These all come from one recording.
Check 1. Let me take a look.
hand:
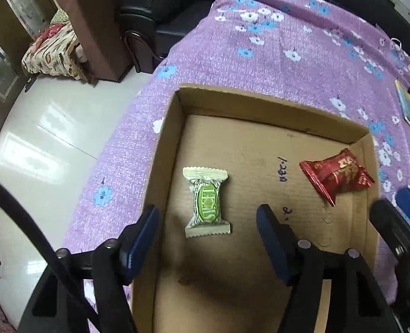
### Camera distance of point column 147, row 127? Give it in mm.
168 mm

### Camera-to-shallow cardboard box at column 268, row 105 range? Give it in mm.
141 mm

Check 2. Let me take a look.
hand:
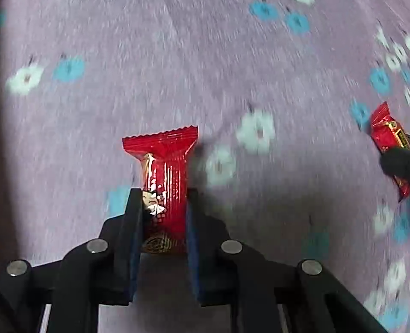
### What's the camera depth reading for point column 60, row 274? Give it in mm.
62 mm

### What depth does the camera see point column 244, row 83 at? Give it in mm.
153 mm

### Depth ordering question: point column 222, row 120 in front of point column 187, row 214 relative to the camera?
nope

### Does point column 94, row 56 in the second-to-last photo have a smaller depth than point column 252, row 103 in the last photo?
nope

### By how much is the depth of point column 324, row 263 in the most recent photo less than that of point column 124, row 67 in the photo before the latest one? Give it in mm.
938 mm

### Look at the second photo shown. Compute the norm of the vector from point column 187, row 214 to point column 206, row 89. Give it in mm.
77 mm

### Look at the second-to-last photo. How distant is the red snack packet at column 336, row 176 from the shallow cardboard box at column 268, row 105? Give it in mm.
84 mm

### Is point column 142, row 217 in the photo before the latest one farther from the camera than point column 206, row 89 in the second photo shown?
nope

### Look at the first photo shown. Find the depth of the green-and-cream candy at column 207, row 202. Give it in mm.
128 mm

